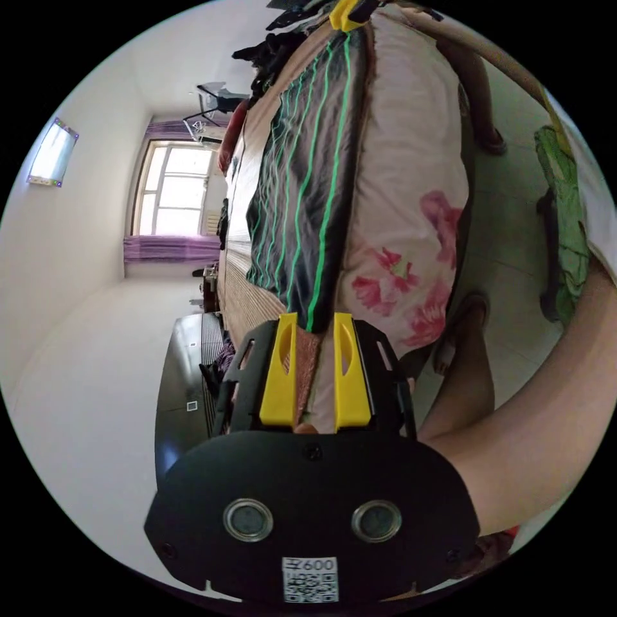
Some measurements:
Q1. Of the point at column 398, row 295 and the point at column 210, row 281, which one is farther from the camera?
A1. the point at column 210, row 281

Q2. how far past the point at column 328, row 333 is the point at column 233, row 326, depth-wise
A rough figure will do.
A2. 83 cm

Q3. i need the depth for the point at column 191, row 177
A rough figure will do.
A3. 365 cm

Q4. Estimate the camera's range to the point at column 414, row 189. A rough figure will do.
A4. 18 cm

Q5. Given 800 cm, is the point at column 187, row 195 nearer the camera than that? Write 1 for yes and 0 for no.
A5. 1

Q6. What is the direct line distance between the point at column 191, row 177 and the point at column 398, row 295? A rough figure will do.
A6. 632 cm

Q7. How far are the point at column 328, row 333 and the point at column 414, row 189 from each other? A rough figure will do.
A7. 24 cm

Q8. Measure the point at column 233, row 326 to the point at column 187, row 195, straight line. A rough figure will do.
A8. 538 cm

